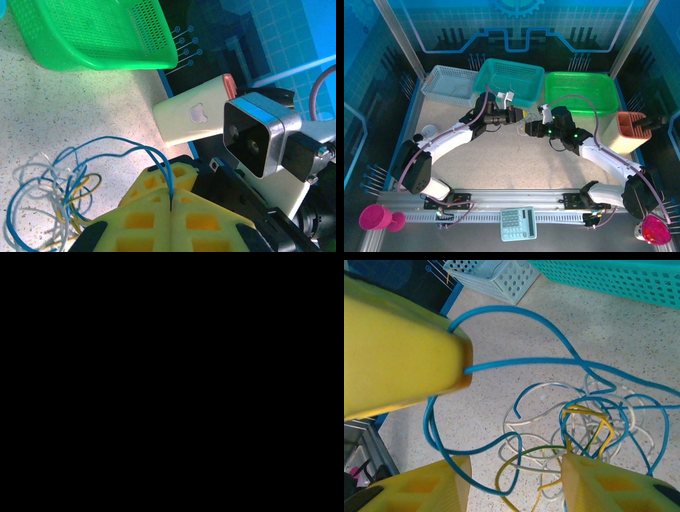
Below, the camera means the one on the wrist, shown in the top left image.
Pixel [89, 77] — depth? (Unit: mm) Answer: approximately 386 mm
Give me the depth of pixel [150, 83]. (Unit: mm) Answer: approximately 573 mm
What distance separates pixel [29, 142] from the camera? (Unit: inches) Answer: approximately 10.4 in
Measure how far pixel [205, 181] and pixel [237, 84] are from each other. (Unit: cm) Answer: approximately 51.4 cm
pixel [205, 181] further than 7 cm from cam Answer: yes
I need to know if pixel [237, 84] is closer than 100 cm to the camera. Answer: yes
